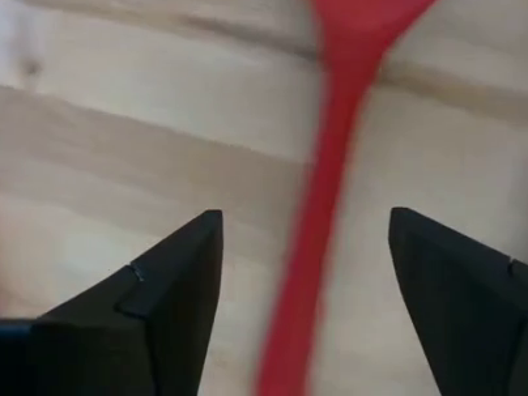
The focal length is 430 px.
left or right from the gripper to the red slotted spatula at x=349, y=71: right
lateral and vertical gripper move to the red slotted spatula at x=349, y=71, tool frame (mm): right by 14 / up by 33
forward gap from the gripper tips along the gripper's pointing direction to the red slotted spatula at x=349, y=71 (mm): 47
